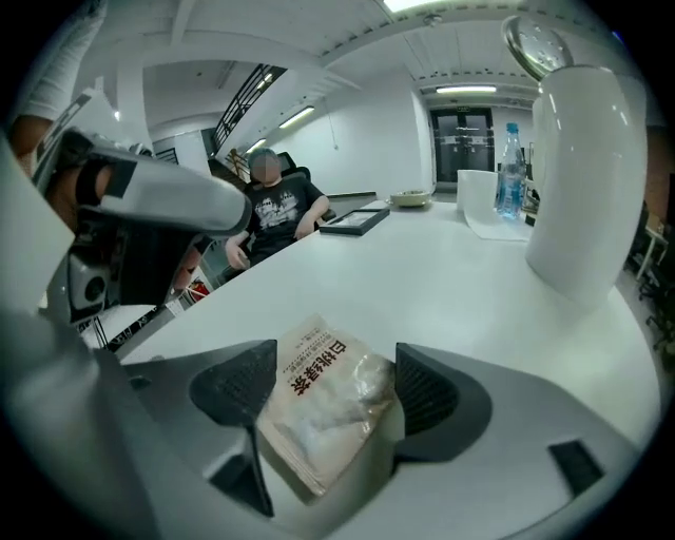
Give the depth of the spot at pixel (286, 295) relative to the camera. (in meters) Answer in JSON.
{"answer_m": 0.18}
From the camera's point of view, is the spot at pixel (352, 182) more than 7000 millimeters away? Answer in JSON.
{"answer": false}
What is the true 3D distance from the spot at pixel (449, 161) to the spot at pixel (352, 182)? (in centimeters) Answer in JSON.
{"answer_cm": 313}
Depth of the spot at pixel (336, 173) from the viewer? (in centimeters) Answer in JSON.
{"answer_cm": 365}
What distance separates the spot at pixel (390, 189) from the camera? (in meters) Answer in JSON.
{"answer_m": 3.14}
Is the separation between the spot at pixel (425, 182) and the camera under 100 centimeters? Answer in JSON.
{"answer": false}
